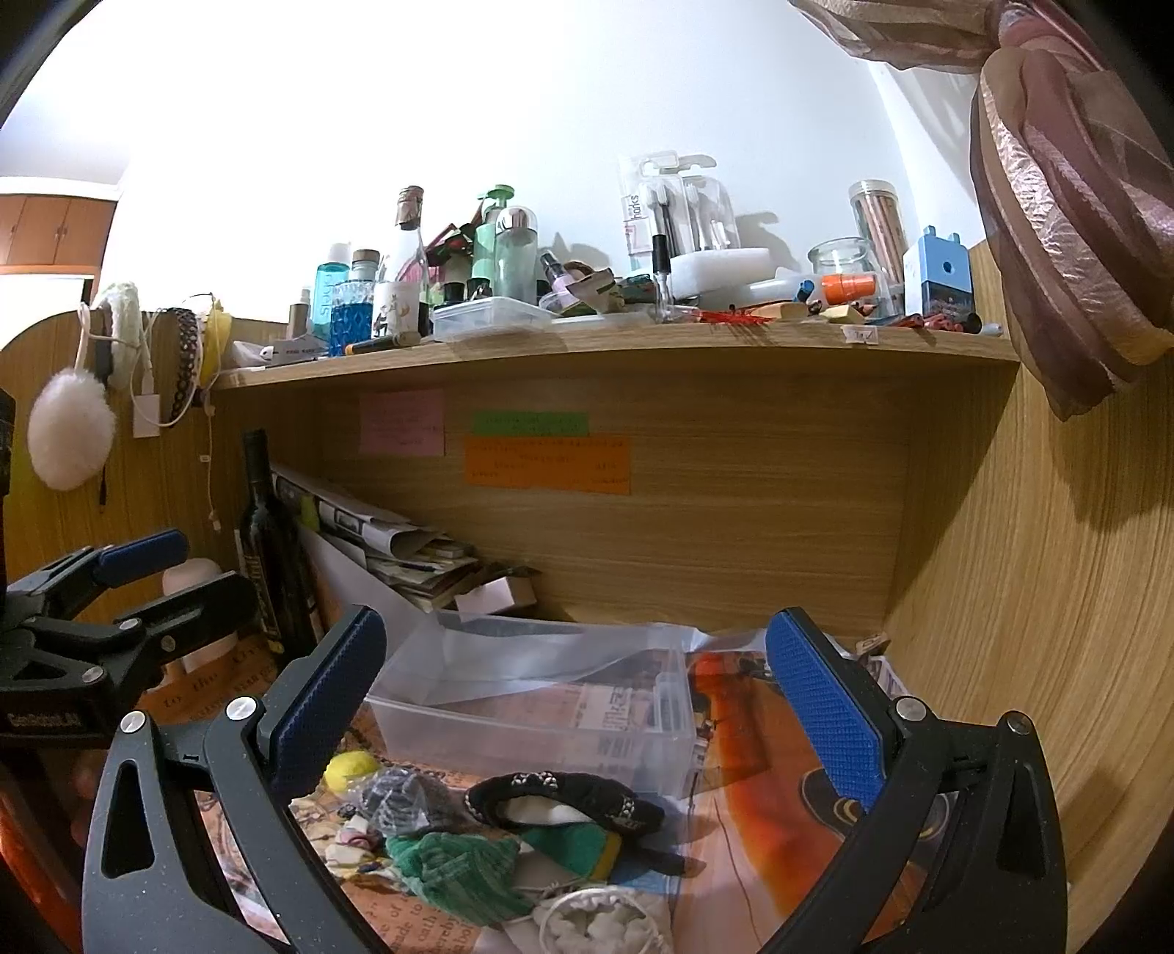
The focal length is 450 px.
**which one is more distant the dark wine bottle at (275, 561) or the yellow felt ball at (348, 766)
a) the dark wine bottle b) the yellow felt ball**
a)

**Along the viewing direction, how far away is the orange note at (593, 465)?
a) 332 mm b) 801 mm c) 516 mm**
c)

**How wide is the orange note at (593, 465), so I know how far to open the claw?
a) 60 mm b) 211 mm c) 113 mm**
a)

**Distance from the yellow felt ball at (348, 766) to the dark wine bottle at (275, 561)?
a) 1116 mm b) 519 mm c) 242 mm**
c)

